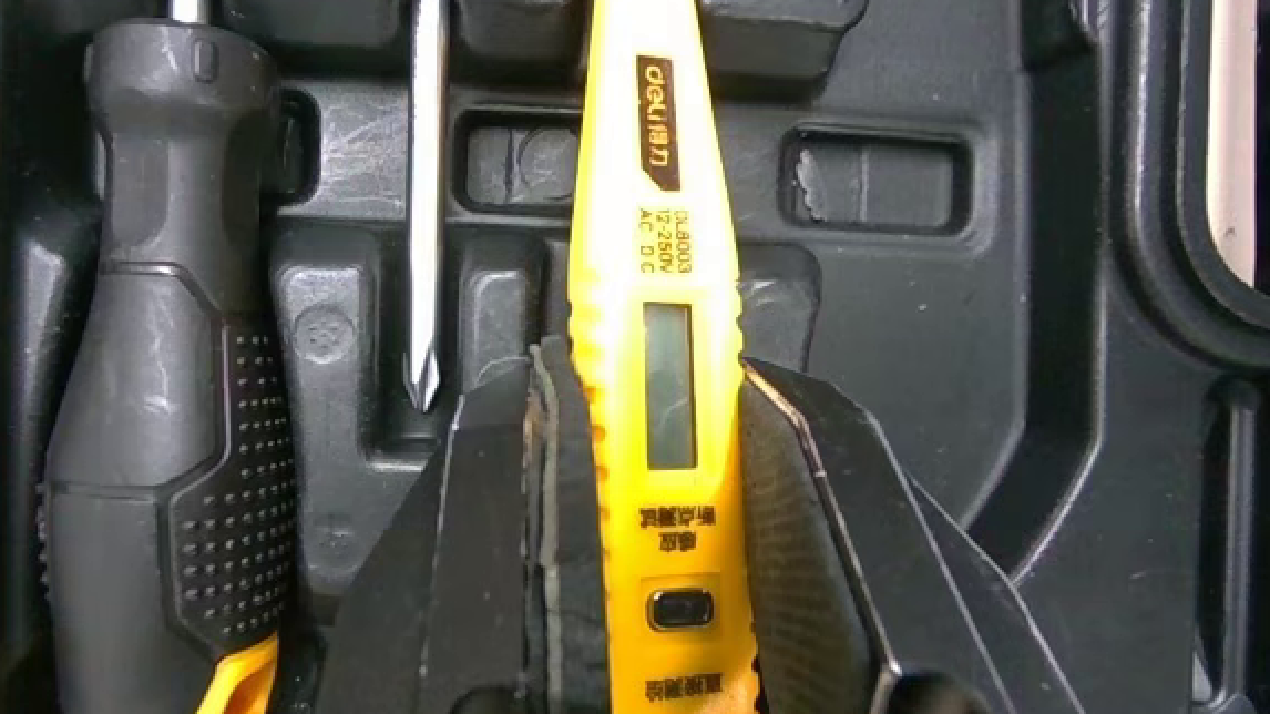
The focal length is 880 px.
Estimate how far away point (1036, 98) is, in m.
0.12
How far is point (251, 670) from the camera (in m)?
0.10
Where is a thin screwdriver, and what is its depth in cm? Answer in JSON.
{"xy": [426, 109], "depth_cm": 10.7}
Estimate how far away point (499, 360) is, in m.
0.11
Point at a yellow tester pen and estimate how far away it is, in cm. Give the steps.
Location: (652, 198)
Opposite edges: (570, 342), (741, 334)
Size in the image = √((741 - 570)² + (342 - 334)²) = 171 px
Actual size ≈ 1.8 cm
Depth = focal length · actual size / size in the image = 880 · 1.8 / 171 = 9.3 cm
